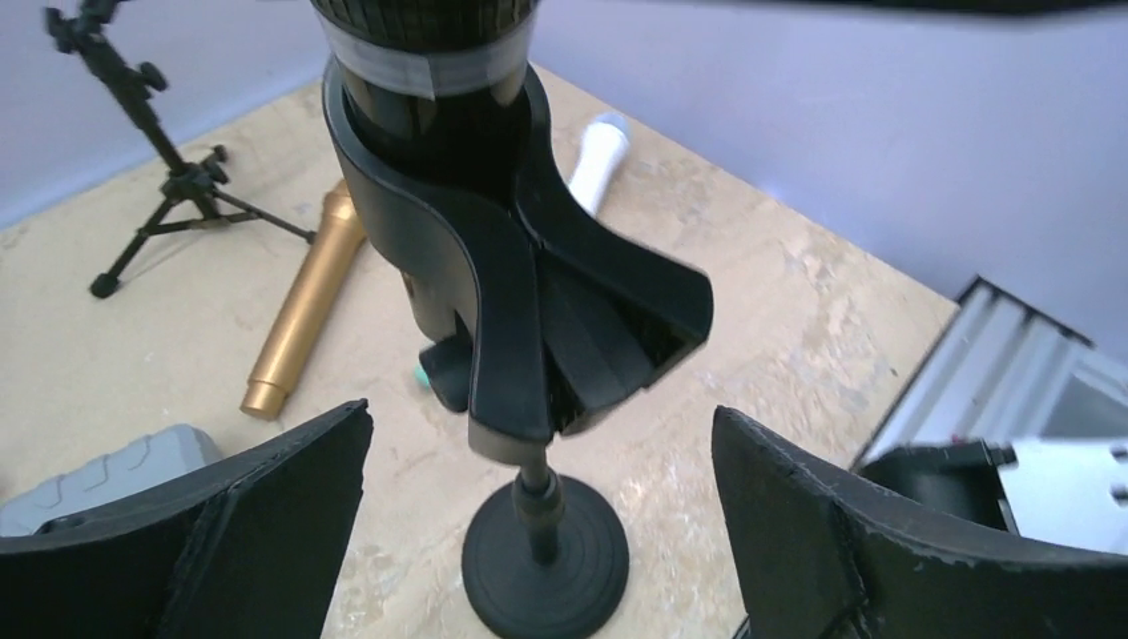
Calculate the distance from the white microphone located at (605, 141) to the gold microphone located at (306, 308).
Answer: 313 mm
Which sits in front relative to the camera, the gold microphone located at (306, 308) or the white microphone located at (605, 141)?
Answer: The gold microphone
